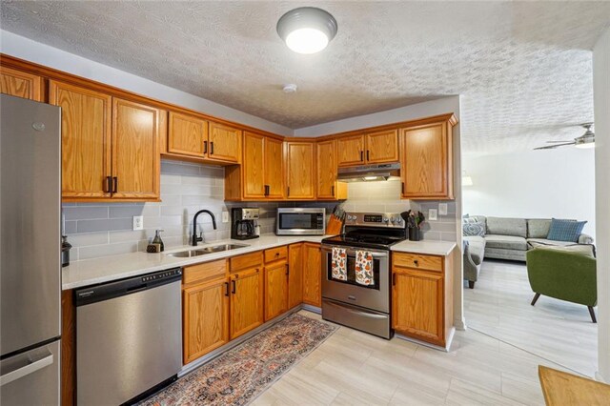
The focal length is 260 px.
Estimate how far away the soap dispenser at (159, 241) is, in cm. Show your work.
Opposite edges: (157, 229), (159, 251)
True size ≈ 19.7 cm
Size in the image = sqrt((159 - 157)^2 + (251 - 229)^2) = 22 px
Distance from the camera = focal length * true size / size in the image = 260 * 19.7 / 22 = 232.8 cm
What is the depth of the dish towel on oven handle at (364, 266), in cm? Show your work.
Opposite edges: (363, 250), (364, 285)
True size ≈ 36.0 cm
Size in the image = sqrt((364 - 363)^2 + (285 - 250)^2) = 35 px
Distance from the camera = focal length * true size / size in the image = 260 * 36.0 / 35 = 267.4 cm
